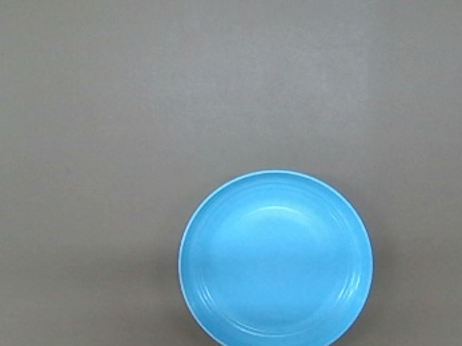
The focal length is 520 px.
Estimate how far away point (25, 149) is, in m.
0.548
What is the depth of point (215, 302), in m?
0.540
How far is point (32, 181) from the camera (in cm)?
55.1
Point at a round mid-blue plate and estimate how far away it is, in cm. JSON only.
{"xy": [277, 256], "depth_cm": 54.0}
